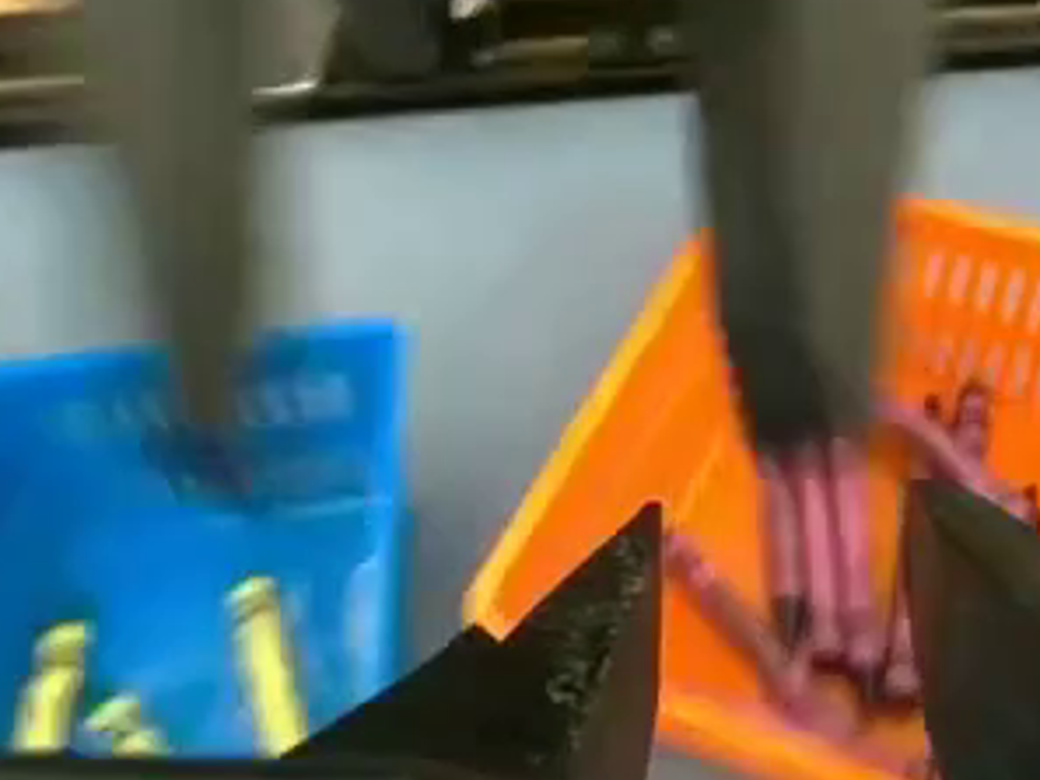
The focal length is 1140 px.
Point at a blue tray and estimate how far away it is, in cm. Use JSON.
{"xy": [50, 529], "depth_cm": 29.2}
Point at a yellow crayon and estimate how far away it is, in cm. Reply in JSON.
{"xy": [260, 627], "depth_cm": 27.9}
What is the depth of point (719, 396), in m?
0.32
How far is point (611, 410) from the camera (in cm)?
25.7
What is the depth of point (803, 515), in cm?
29.0
